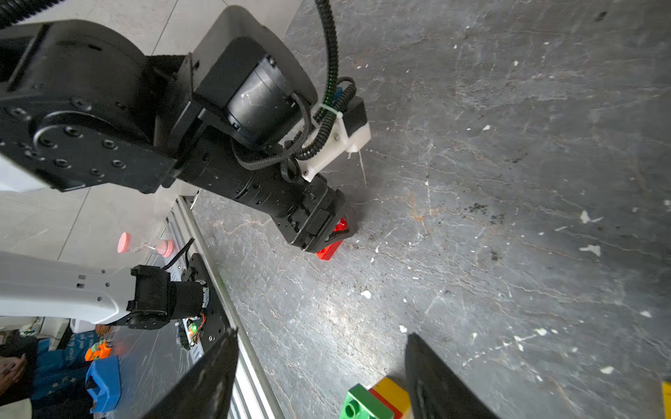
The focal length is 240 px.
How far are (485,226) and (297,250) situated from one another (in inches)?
9.62

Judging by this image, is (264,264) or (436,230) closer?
(436,230)

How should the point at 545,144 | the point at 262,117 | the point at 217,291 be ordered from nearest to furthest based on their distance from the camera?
the point at 262,117
the point at 545,144
the point at 217,291

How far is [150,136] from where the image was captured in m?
0.14

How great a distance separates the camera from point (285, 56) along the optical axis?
0.502 feet

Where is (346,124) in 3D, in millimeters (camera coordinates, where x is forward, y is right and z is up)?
(226, 22, 77)

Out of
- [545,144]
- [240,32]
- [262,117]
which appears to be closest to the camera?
[240,32]

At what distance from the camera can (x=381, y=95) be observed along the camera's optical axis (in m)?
0.34

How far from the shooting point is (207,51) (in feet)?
0.45

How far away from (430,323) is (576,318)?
0.11 m

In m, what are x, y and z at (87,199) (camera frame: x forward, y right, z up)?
(0.551, -0.555, 0.023)

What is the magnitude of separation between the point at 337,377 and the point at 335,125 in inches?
10.54

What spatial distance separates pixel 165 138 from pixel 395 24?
0.36 meters

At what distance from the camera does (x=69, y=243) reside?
1.869ft

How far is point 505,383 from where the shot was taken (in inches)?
7.72

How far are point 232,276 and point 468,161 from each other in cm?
41.0

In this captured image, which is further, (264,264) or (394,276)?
(264,264)

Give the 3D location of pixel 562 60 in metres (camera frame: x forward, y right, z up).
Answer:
(0.224, 0.229, 0.134)

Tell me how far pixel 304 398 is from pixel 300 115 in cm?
31.5

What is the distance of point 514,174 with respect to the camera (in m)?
0.23

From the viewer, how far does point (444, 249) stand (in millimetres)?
245

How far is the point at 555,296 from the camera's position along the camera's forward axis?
0.628 ft

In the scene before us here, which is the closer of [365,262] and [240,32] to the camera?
[240,32]
